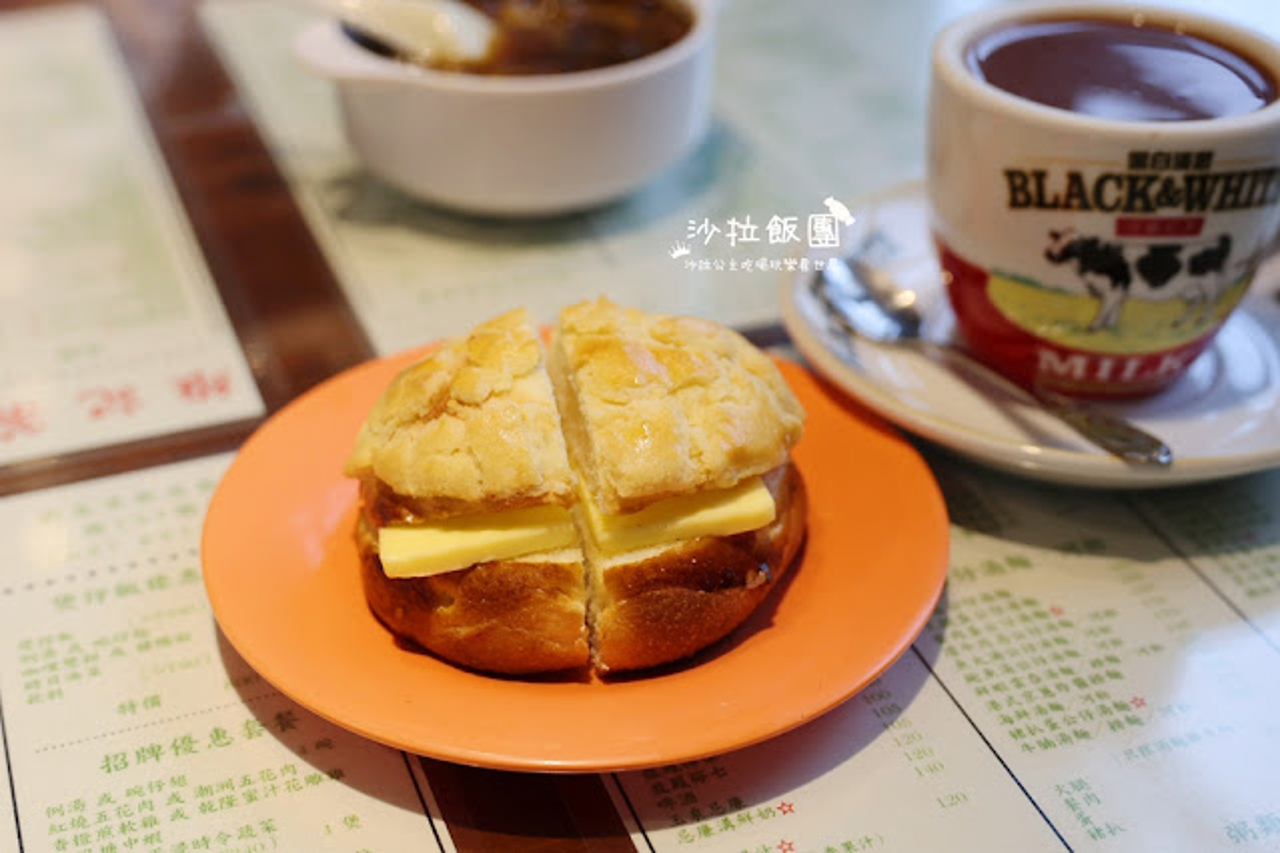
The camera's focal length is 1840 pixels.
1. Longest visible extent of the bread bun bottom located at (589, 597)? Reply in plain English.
At full length, the bread bun bottom located at (589, 597) measures close to 91 millimetres.
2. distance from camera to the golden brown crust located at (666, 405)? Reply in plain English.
The photo places the golden brown crust located at (666, 405) at a depth of 420 millimetres.
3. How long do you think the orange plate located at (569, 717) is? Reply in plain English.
Measured along its longest side, the orange plate located at (569, 717) is about 166 millimetres.
